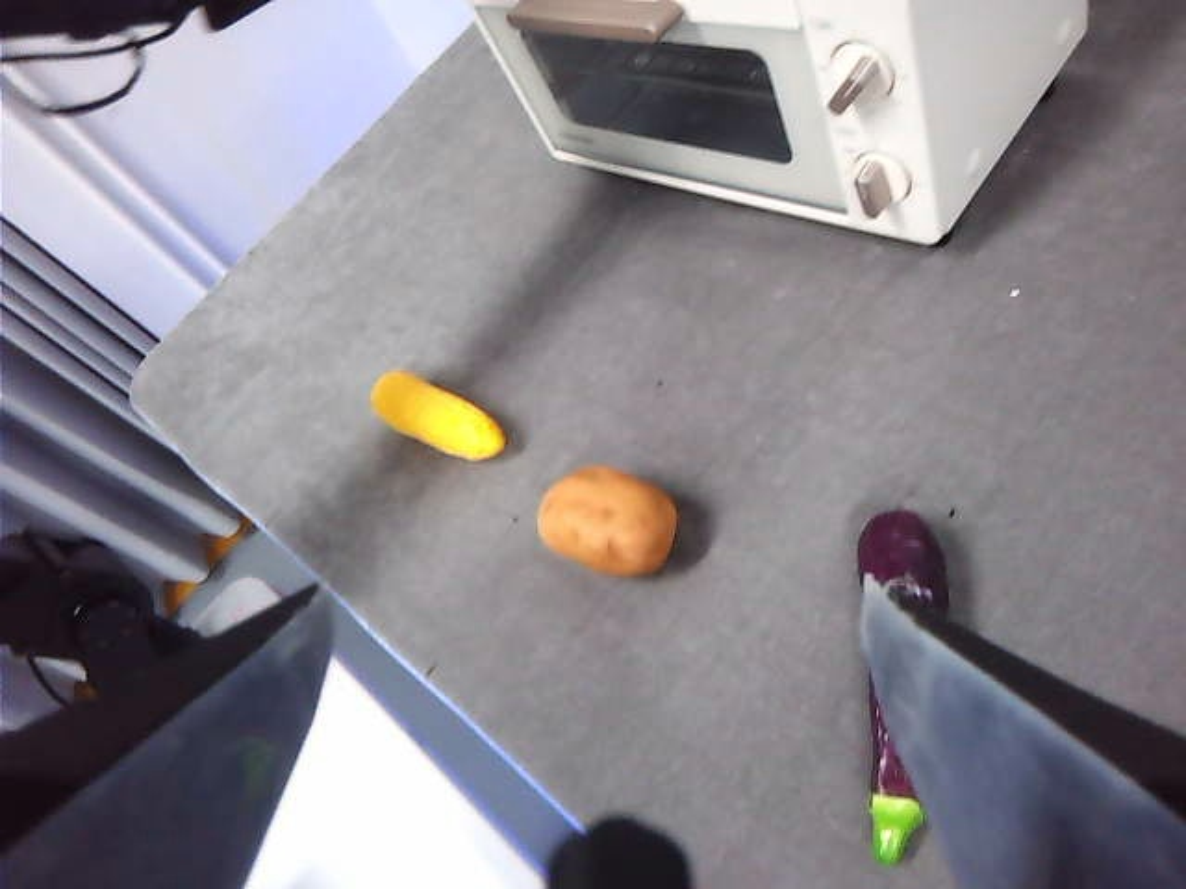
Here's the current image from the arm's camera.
<question>In the real world, how wide is the yellow vegetable at 417,408, in centimetres? Leave out the unit.</question>
<answer>4.1</answer>
<question>Judging by the image, how wide do you think the potato at 606,519 is, in centimetres? Leave out the unit.</question>
<answer>5.8</answer>
<question>Report the depth value at the potato at 606,519. Report lengths in centimetres. Leave out the unit.</question>
<answer>48.1</answer>
<question>How far off is the yellow vegetable at 417,408 from whoever took this picture, in centimetres? Leave out the unit.</question>
<answer>61.8</answer>
<question>Estimate the actual length of the potato at 606,519. Report lengths in centimetres. Leave out the unit.</question>
<answer>8.5</answer>
